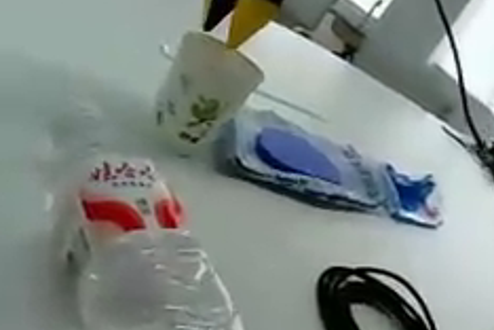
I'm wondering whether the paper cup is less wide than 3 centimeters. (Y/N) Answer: N
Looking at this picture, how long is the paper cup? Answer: 8.4 centimeters
